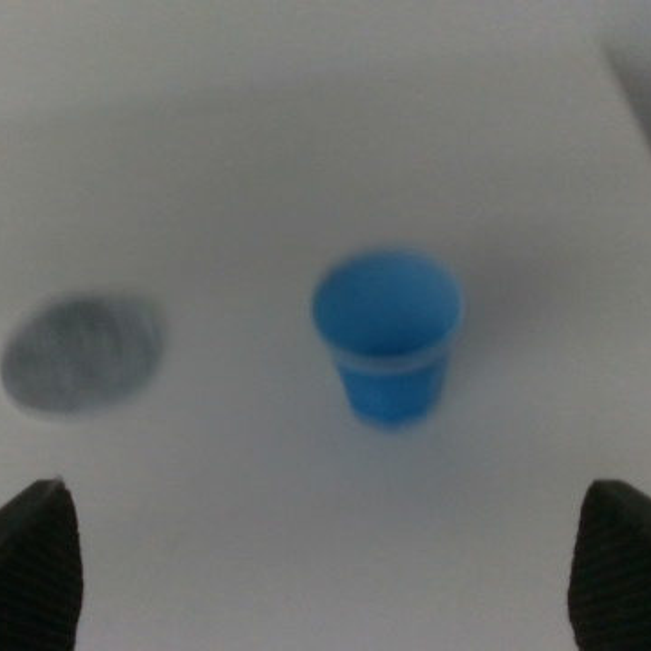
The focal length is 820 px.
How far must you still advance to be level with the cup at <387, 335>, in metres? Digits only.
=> 0.279
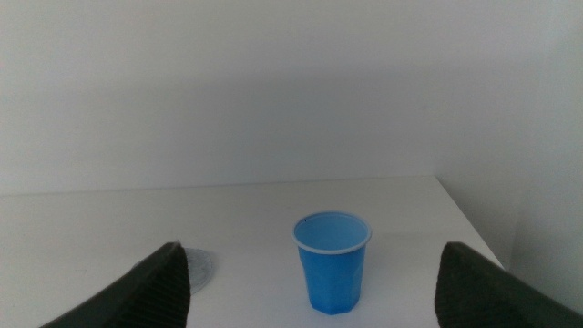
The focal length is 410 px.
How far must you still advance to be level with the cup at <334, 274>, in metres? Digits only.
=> 0.203
